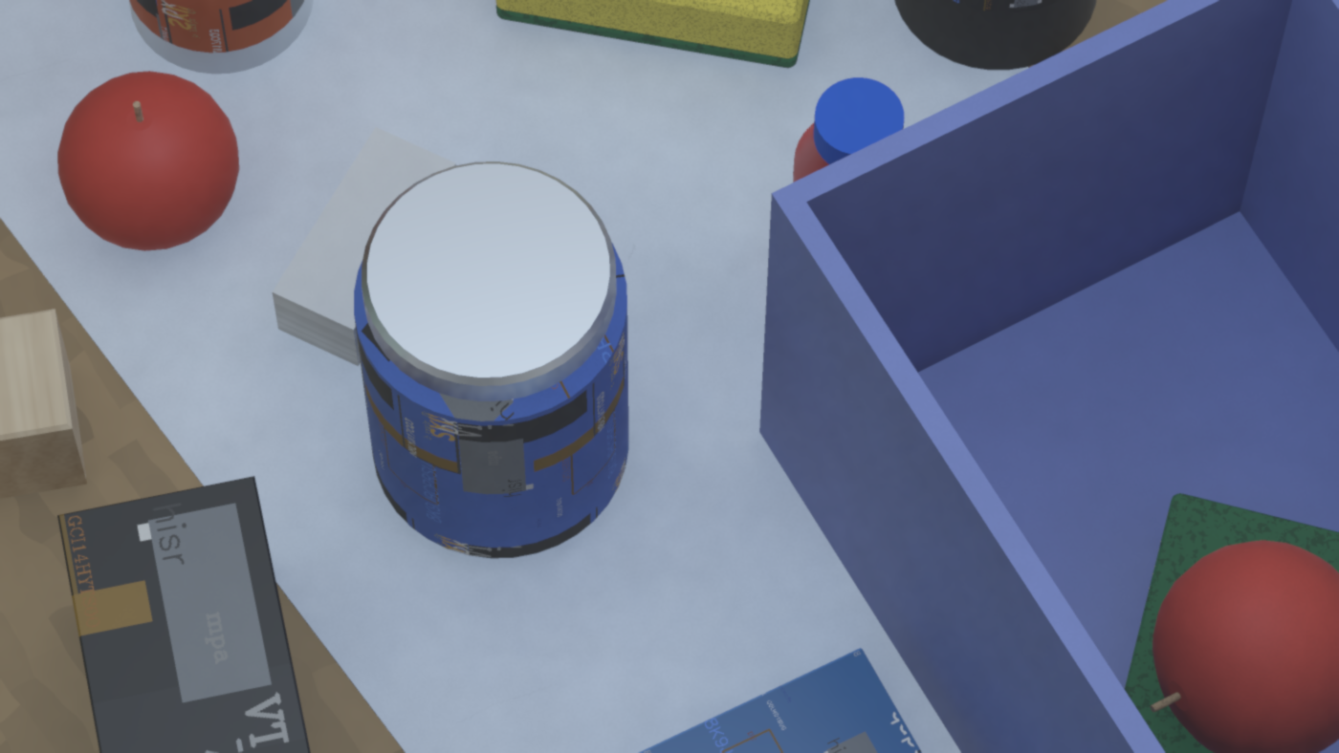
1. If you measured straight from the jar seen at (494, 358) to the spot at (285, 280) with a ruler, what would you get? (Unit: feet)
0.5
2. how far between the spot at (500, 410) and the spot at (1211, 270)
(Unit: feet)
1.0
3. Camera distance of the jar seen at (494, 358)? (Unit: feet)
4.5
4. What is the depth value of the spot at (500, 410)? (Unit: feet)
4.5
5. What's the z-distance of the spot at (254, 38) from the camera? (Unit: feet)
5.1
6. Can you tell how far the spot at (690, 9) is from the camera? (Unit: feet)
5.1
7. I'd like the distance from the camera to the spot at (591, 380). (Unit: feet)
4.6
